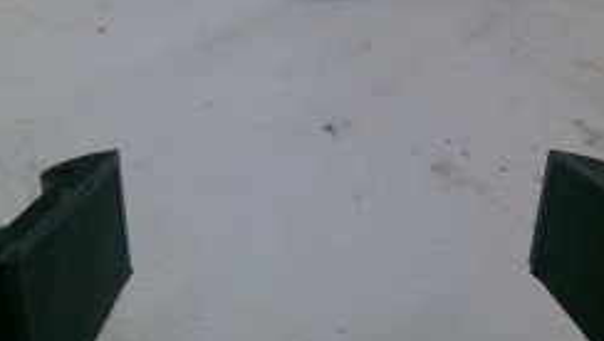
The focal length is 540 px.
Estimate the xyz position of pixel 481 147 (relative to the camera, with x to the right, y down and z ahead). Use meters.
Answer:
(0.078, -0.010, 0.236)

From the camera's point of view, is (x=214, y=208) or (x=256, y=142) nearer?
(x=214, y=208)

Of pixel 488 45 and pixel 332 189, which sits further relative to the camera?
pixel 488 45

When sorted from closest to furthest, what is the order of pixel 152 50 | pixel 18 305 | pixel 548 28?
pixel 18 305, pixel 152 50, pixel 548 28

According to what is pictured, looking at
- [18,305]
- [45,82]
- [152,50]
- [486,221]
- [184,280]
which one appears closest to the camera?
[18,305]

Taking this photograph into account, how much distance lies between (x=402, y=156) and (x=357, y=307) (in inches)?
3.12

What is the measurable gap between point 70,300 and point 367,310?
0.368 ft

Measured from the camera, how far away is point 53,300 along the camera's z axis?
7.3 centimetres

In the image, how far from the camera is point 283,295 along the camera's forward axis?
0.577ft

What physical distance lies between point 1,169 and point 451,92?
8.16 inches

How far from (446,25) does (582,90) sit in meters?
0.085

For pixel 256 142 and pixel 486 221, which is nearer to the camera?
pixel 486 221

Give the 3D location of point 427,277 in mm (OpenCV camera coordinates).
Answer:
(42, 36, 183)

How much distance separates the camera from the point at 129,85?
0.871 feet

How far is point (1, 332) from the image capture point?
0.066 metres

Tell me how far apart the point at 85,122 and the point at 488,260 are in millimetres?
180

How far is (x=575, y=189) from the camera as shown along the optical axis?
9.5 centimetres

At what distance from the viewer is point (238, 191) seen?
21.1 cm

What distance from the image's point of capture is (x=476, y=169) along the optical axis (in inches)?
8.84

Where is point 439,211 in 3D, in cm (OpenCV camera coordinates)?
(5.2, 1.6, 20.6)

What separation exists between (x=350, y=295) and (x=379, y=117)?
0.330 ft

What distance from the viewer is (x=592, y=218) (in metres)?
0.090

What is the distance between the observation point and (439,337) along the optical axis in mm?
166
